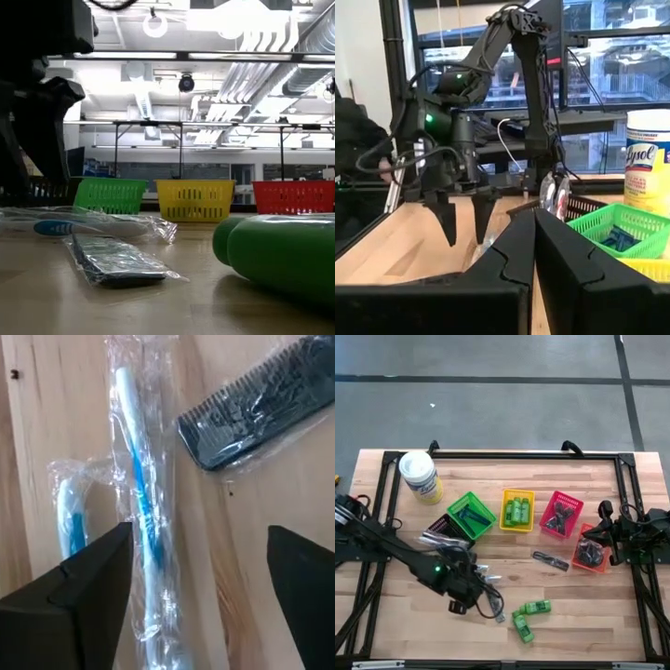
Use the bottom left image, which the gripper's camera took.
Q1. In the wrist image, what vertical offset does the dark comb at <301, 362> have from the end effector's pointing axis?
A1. Up by 0.06 m

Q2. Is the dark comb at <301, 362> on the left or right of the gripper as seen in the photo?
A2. Right

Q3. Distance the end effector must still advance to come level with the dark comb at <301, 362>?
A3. 0.06 m

